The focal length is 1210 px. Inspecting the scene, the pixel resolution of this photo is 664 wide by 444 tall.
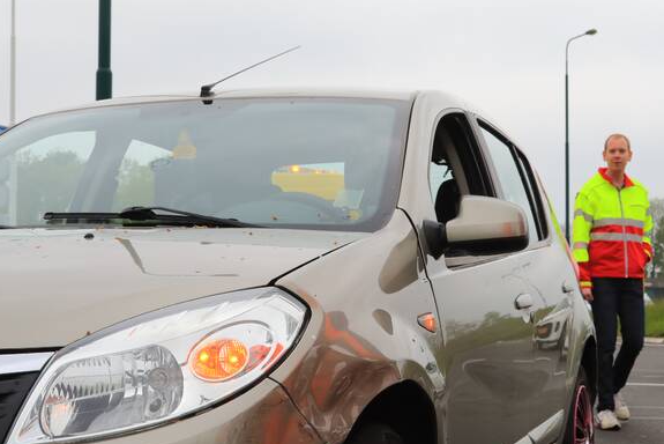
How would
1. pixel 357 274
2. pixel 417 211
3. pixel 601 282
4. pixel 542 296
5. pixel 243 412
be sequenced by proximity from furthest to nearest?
pixel 601 282, pixel 542 296, pixel 417 211, pixel 357 274, pixel 243 412

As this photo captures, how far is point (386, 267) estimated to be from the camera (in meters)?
2.91

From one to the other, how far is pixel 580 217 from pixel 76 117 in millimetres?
4728

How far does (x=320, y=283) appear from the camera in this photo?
258 cm

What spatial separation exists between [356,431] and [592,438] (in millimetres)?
2841

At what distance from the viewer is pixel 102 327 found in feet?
7.44

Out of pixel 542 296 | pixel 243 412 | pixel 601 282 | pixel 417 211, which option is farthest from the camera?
pixel 601 282

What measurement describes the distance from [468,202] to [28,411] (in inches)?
57.0

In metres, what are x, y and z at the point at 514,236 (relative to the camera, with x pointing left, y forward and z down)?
(-0.49, 3.21, 0.04)

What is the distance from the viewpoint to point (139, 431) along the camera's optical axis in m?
2.15

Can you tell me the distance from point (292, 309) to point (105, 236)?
74 centimetres

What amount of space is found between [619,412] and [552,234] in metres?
3.85

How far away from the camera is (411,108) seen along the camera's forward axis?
3.68 meters

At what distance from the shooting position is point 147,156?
11.8 ft

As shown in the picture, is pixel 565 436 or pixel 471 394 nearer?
pixel 471 394

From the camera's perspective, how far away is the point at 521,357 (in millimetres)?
3878

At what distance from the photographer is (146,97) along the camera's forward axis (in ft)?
13.2

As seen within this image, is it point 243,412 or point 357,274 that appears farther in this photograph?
point 357,274

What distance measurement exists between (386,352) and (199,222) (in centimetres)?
74

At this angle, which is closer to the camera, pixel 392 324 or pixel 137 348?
pixel 137 348

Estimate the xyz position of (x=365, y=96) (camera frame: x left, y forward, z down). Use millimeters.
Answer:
(-105, 3791, -390)

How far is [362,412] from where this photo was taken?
2539mm

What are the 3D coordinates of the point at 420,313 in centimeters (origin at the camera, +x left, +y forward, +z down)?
(-22, 300, 23)
